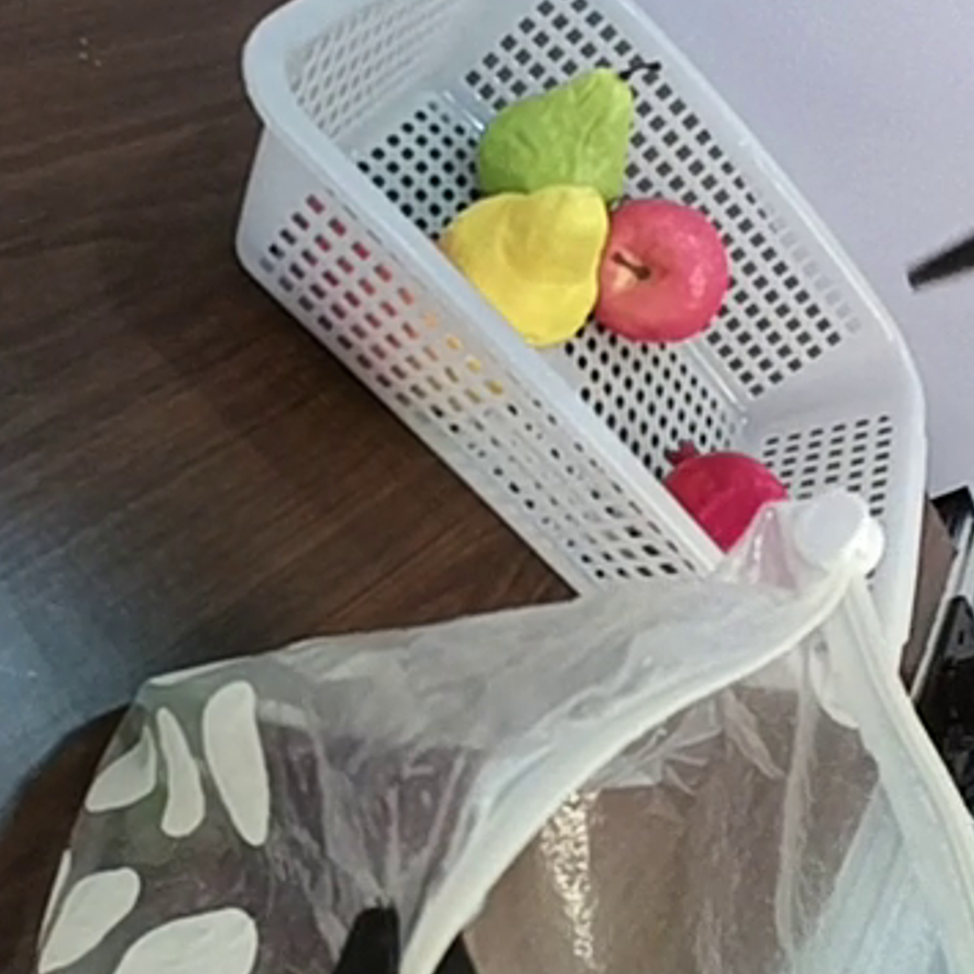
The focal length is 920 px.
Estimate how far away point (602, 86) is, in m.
0.391
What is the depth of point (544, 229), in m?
0.354
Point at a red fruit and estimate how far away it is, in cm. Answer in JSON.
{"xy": [665, 262], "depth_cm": 42.4}
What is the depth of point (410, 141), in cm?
43.6
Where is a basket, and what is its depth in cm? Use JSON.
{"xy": [569, 429], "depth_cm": 27.8}
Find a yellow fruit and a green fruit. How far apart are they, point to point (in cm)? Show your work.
Yellow fruit: at (525, 251), depth ≈ 36.1 cm
Green fruit: at (563, 138), depth ≈ 40.4 cm
Gap across the image ≈ 7.0 cm
Depth gap = 40.4 - 36.1 = 4.3 cm
Distance = √(gap across the image² + depth gap²) = √(7.0² + 4.3²) = 8.2 cm
